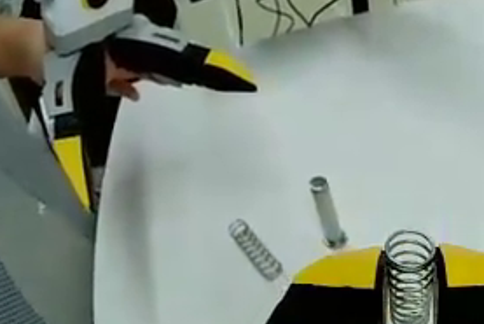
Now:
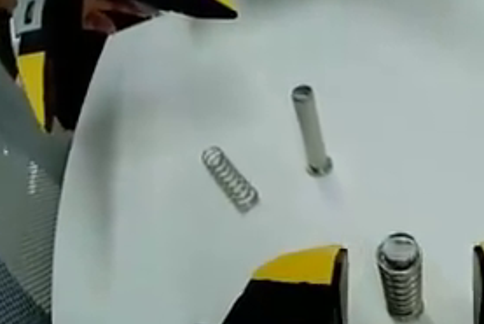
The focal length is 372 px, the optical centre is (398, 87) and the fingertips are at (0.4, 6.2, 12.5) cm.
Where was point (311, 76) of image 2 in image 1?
[326, 144]
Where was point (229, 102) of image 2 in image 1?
[251, 168]
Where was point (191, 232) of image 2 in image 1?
[224, 296]
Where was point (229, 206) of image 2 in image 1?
[257, 275]
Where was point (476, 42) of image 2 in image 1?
[478, 102]
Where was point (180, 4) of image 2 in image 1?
[202, 78]
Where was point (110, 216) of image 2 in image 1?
[148, 277]
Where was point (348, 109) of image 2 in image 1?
[360, 180]
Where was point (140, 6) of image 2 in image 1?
[163, 78]
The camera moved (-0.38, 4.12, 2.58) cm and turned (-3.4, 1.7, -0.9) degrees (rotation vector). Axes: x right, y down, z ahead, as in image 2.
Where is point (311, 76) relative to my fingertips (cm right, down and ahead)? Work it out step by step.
Same point in image 1: (326, 144)
Lens distortion: small
With the camera's turn undone = (326, 144) rotated by (3.4, -1.7, 0.9) degrees = (314, 121)
Shift in y = 121 - 76 = 45 px
Pixels from centre = 121 - 87 = 34 px
Depth = (focal length * move down - pixels from centre * move ahead) / shift = (372 * 4.12 - 34 * 2.58) / 45 = (1532.64 - 87.72) / 45 = 1444.92 / 45 = 32.1 cm
Right of the camera = (x - centre x) * depth / focal length = (311 - 398) * 32.1 / 372 = -7.5 cm
Down from the camera = (y - centre y) * depth / focal length = (76 - 87) * 32.1 / 372 = -0.9 cm
Offset = (right, down, depth) - fingertips = (-7.5, -0.9, 32.1) - (0.4, 6.2, 12.5) = (-7.9, -7.1, 19.6) cm
If I closed now, would that point be between the fingertips? no
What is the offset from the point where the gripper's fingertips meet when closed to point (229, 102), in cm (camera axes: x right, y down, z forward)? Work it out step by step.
Same point in image 1: (251, 168)
Lens distortion: too large to triangulate
Estimated depth ≈ 28.6 cm
Right of the camera ≈ -13.9 cm
Down from the camera ≈ 1.3 cm
Offset = (right, down, depth) - fingertips = (-13.9, 1.3, 28.6) - (0.4, 6.2, 12.5) = (-14.3, -4.9, 16.1) cm
If I closed now, would that point be between the fingertips? no
